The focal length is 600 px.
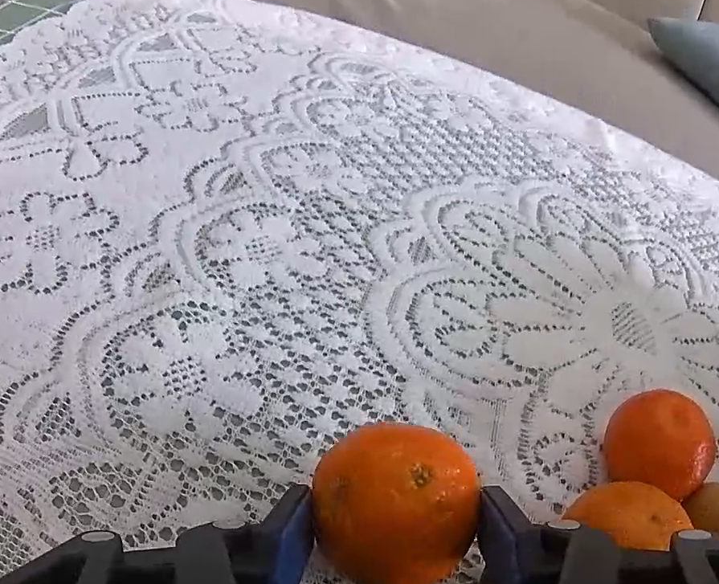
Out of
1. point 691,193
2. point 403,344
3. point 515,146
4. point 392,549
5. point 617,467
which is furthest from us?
point 691,193

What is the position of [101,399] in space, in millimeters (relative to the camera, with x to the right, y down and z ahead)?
(-86, 34, 184)

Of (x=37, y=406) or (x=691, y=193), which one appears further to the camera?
(x=691, y=193)

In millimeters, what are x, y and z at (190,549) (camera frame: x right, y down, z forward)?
(-29, 42, 91)

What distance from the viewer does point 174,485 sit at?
0.555ft

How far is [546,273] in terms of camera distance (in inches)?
11.49

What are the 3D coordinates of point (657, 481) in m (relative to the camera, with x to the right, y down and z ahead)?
(0.104, 0.065, 0.184)

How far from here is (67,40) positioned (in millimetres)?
371

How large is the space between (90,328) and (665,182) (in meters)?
0.422

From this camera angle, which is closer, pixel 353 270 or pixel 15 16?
pixel 353 270

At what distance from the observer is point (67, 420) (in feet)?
0.574

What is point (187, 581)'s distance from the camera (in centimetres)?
8.0

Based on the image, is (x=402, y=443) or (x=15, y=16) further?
(x=15, y=16)

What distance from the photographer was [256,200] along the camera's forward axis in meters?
0.276

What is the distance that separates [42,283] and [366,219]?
0.150 metres

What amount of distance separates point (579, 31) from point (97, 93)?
59.2cm

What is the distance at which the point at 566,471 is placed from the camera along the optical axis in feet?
0.677

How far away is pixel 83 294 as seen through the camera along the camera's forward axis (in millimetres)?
214

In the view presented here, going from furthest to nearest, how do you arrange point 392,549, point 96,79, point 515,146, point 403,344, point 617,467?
point 515,146 > point 96,79 > point 403,344 > point 617,467 > point 392,549

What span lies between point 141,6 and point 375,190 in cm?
29.9

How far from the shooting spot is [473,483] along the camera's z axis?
136 mm

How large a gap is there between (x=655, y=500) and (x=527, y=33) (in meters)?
0.585

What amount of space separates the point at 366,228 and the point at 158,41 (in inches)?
9.54
